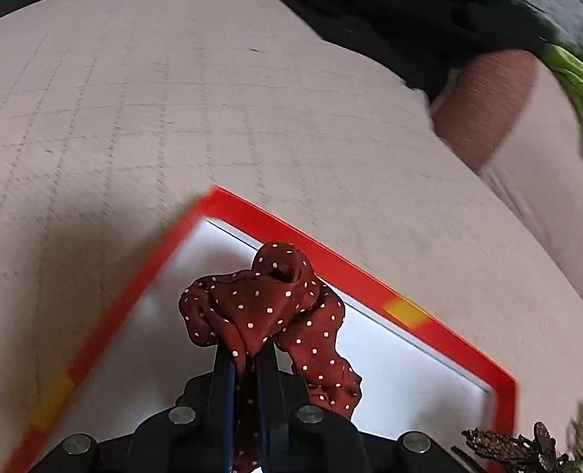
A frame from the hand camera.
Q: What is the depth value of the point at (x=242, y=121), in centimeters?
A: Roughly 27.1 centimeters.
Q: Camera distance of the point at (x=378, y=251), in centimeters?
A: Roughly 25.5 centimeters.
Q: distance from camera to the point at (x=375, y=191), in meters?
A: Roughly 0.294 meters.
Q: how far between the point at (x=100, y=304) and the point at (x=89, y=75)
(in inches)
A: Roughly 8.4 inches.
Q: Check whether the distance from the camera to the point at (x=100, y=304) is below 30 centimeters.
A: Yep.
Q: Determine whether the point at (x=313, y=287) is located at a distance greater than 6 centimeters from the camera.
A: Yep.
